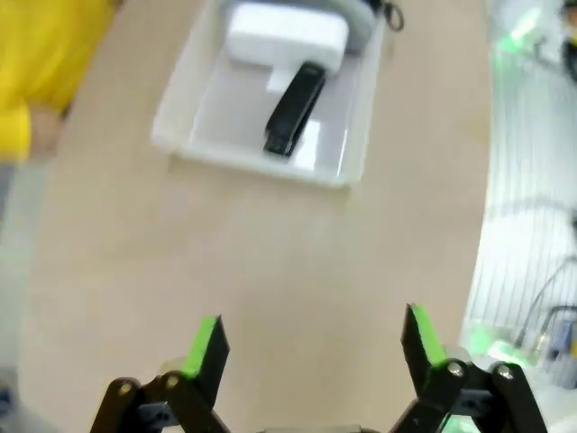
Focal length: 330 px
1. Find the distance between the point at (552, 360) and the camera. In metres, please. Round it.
0.48 metres
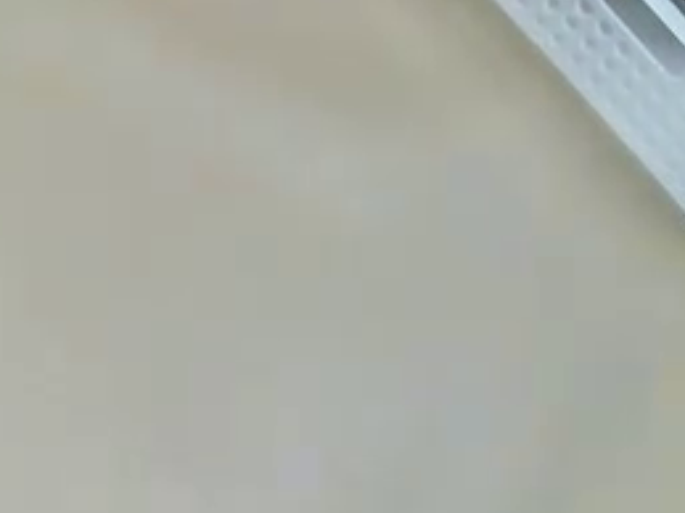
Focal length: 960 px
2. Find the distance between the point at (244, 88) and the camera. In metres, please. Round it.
0.36 metres
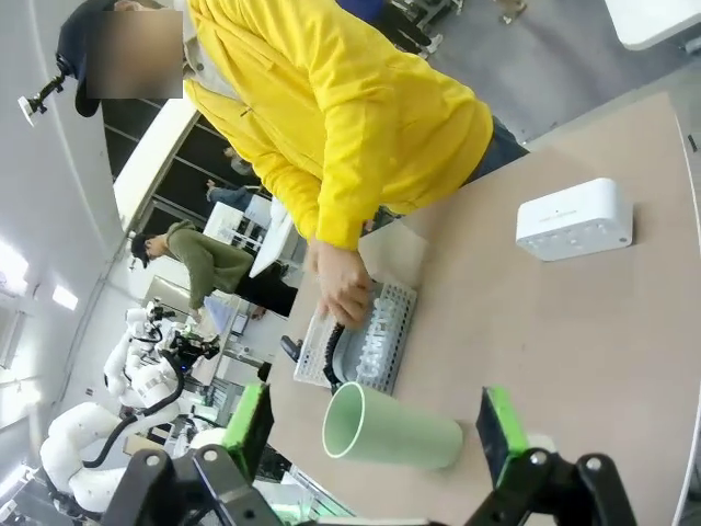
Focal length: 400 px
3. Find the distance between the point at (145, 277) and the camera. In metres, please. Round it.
4.93 metres
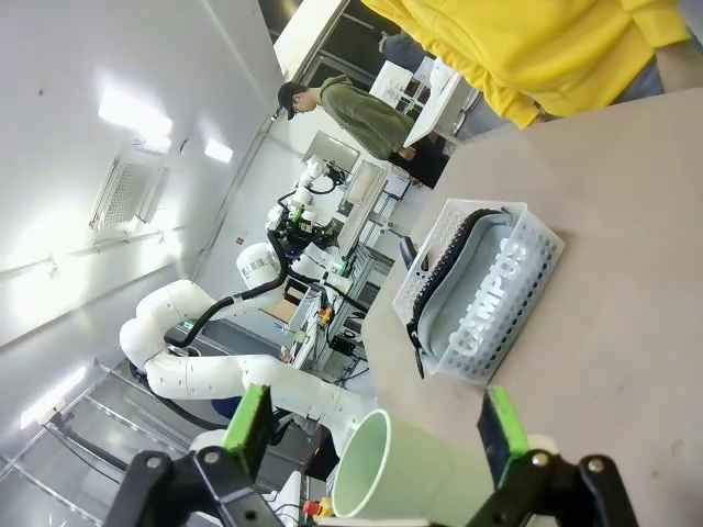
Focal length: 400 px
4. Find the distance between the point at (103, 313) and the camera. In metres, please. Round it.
3.12 metres
